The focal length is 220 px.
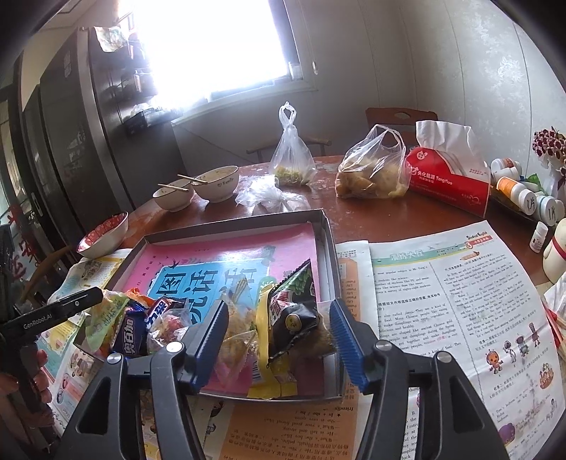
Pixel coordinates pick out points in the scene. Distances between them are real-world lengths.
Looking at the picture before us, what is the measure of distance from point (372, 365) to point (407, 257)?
0.205 m

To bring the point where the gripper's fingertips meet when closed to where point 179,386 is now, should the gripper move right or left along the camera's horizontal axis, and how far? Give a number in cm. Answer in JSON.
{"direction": "left", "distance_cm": 3.5}

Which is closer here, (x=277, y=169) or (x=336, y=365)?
(x=336, y=365)

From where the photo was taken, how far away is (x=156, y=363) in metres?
0.061

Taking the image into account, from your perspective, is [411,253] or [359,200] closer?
[411,253]

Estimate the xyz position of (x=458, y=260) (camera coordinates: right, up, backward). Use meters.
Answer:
(0.218, -0.015, -0.201)

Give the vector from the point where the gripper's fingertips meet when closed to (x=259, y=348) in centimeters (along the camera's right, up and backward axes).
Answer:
(-1.6, -3.6, -1.5)

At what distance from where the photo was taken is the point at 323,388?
13.1cm

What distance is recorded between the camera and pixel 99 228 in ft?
1.467

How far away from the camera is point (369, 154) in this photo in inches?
13.35

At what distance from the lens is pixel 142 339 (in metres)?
0.164

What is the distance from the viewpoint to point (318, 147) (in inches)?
43.59

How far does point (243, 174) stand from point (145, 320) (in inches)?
20.82

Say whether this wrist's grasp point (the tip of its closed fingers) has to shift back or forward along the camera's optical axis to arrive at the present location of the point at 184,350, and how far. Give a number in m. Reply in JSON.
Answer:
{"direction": "back", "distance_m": 0.057}

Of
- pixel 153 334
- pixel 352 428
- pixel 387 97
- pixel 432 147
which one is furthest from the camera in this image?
pixel 387 97

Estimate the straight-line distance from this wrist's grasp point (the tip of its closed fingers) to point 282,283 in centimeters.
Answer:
3.1

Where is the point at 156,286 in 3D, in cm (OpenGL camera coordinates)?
(-16.9, -5.2, -26.1)

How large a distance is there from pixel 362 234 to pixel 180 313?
24.4 centimetres

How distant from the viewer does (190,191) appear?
0.475m

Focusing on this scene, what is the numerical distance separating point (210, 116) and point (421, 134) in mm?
1190

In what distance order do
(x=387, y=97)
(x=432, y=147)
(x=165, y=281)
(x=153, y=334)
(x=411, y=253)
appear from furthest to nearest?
(x=387, y=97)
(x=432, y=147)
(x=165, y=281)
(x=411, y=253)
(x=153, y=334)

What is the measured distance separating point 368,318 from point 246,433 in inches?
5.71

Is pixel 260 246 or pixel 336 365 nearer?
pixel 336 365

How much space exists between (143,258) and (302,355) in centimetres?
30.3

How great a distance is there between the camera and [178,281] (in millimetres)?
259

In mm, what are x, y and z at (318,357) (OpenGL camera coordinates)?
(27, -76, -136)

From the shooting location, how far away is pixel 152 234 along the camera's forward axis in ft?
1.064
